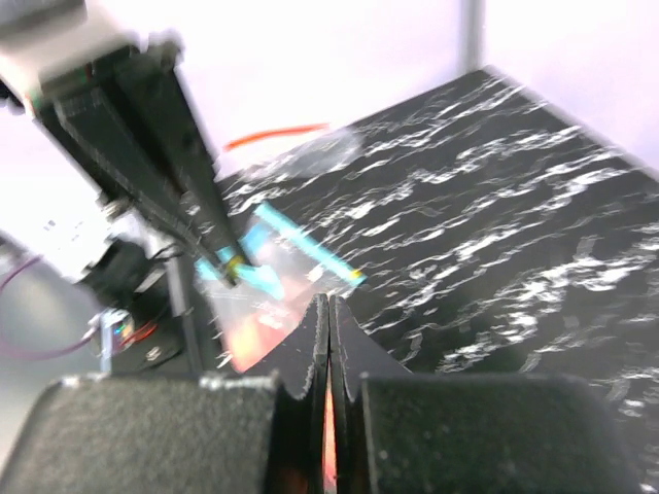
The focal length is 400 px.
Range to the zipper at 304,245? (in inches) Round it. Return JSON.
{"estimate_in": 26}

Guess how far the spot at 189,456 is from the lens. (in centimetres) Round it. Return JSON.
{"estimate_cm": 3}

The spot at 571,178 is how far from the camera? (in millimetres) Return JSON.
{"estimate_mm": 635}

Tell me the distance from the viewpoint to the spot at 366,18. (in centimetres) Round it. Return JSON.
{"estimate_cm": 75}

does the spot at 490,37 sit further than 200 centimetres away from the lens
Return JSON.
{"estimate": false}

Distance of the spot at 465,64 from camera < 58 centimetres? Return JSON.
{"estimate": false}

